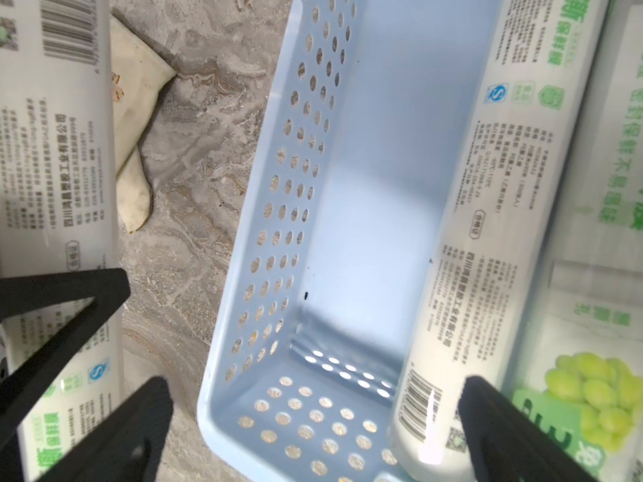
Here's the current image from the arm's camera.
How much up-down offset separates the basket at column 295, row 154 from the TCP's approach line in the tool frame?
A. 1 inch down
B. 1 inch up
B
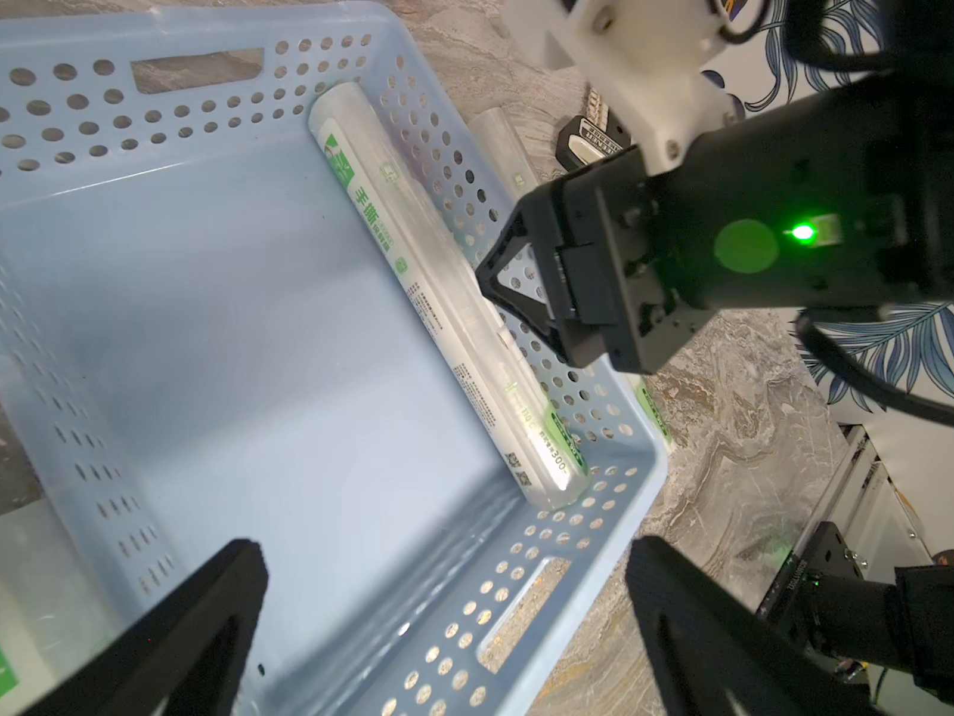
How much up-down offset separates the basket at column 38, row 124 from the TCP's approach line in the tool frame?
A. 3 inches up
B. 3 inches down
A
